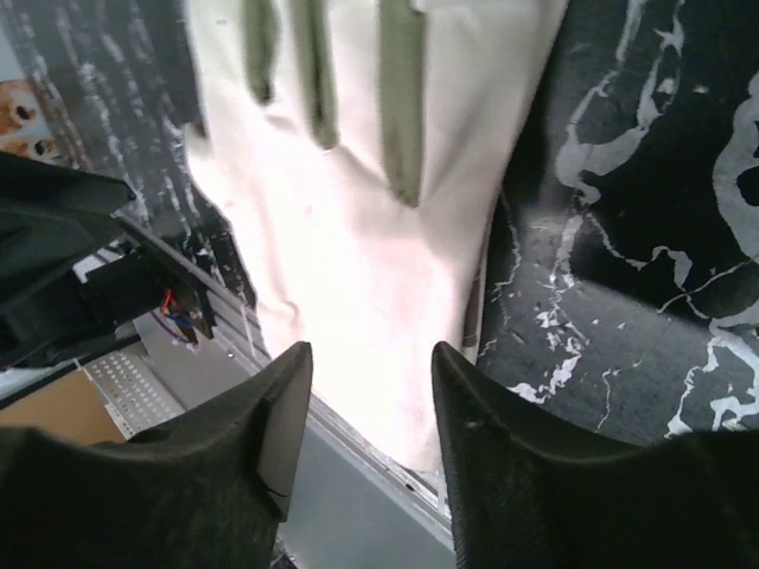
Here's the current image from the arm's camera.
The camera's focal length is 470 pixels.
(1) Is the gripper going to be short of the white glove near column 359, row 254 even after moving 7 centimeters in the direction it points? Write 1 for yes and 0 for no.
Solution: 0
